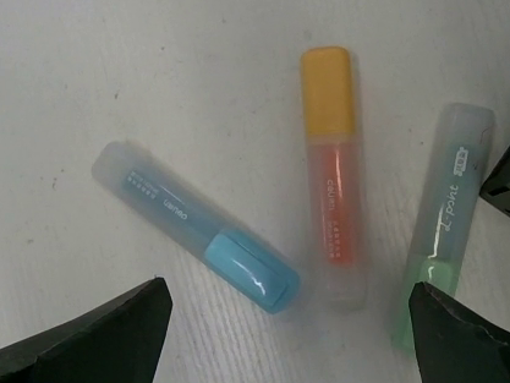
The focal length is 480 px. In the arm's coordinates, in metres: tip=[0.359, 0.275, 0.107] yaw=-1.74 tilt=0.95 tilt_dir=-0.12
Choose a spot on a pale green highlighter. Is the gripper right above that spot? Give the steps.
Pale green highlighter: pixel (443, 214)
Where the gripper would land: (309, 283)
Gap right in the image ≈ 0.062 m
Gap up in the image ≈ 0.032 m
Image right, in the arm's axes = (cos(yaw), sin(yaw)) = (cos(-1.74), sin(-1.74)) = (-0.168, -0.986)
Image up, in the arm's axes = (-sin(yaw), cos(yaw)) = (0.986, -0.168)
Move = gap right * image right + gap up * image up = 0.062 * (-0.168, -0.986) + 0.032 * (0.986, -0.168) = (0.021, -0.067) m
Goal = tip + move = (0.359, 0.275) + (0.021, -0.067) = (0.380, 0.208) m
Length of the move = sqrt(0.021^2 + (-0.067)^2) = 0.070 m
Lined up (within 0.02 m)? 0.070 >= 0.02, so no
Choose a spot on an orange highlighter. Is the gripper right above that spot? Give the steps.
Orange highlighter: pixel (330, 178)
Where the gripper would land: (309, 283)
Gap right in the image ≈ 0.011 m
Gap up in the image ≈ 0.049 m
Image right, in the arm's axes = (cos(yaw), sin(yaw)) = (cos(-1.74), sin(-1.74)) = (-0.168, -0.986)
Image up, in the arm's axes = (-sin(yaw), cos(yaw)) = (0.986, -0.168)
Move = gap right * image right + gap up * image up = 0.011 * (-0.168, -0.986) + 0.049 * (0.986, -0.168) = (0.046, -0.019) m
Goal = tip + move = (0.359, 0.275) + (0.046, -0.019) = (0.405, 0.256) m
Length of the move = sqrt(0.046^2 + (-0.019)^2) = 0.050 m
Lined up (within 0.02 m)? 0.050 >= 0.02, so no
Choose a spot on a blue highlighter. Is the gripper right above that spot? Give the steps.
Blue highlighter: pixel (195, 228)
Where the gripper would land: (309, 283)
Gap right in the image ≈ -0.054 m
Gap up in the image ≈ 0.026 m
Image right, in the arm's axes = (cos(yaw), sin(yaw)) = (cos(-1.74), sin(-1.74)) = (-0.168, -0.986)
Image up, in the arm's axes = (-sin(yaw), cos(yaw)) = (0.986, -0.168)
Move = gap right * image right + gap up * image up = -0.054 * (-0.168, -0.986) + 0.026 * (0.986, -0.168) = (0.035, 0.049) m
Goal = tip + move = (0.359, 0.275) + (0.035, 0.049) = (0.394, 0.324) m
Length of the move = sqrt(0.035^2 + 0.049^2) = 0.060 m
Lined up (within 0.02 m)? 0.060 >= 0.02, so no
